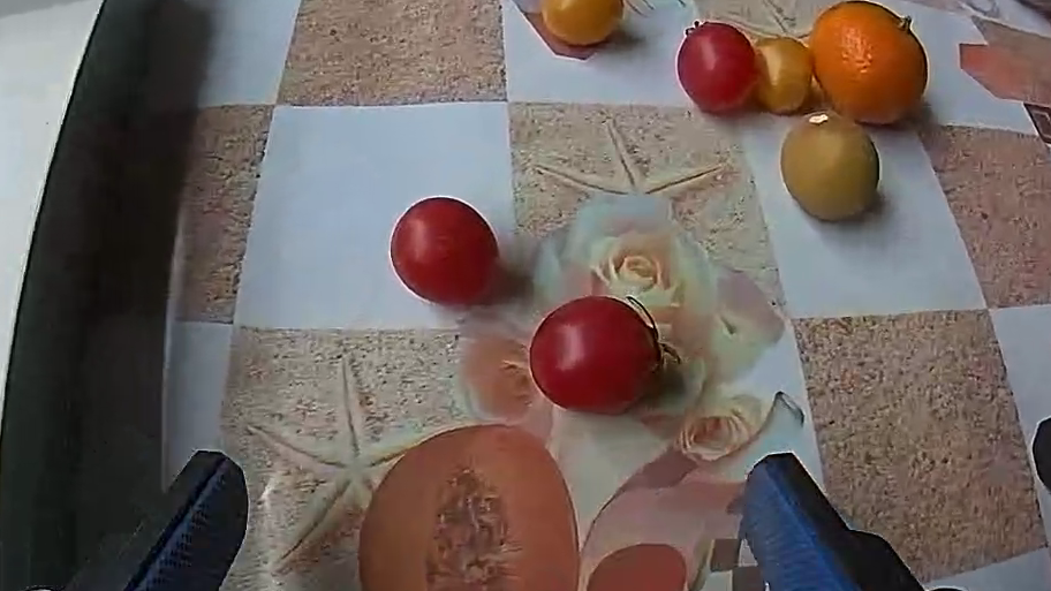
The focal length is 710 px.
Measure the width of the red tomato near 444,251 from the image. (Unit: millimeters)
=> 22mm
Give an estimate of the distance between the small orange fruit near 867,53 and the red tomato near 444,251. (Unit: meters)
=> 0.127m
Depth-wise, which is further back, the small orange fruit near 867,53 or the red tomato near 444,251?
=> the small orange fruit
